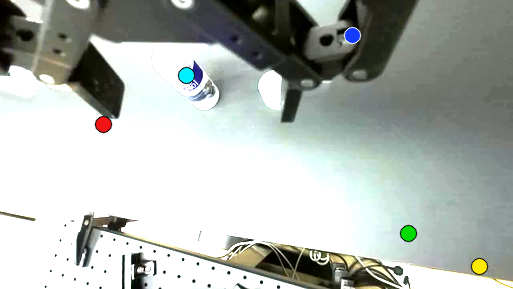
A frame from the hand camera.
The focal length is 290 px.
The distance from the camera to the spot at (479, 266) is 46.3cm.
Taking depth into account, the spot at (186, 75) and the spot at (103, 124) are 30.3cm apart.
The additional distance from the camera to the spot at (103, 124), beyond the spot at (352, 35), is 57.2cm.
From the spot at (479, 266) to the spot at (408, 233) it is 10.8cm.
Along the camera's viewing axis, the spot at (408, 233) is 49.4cm out.
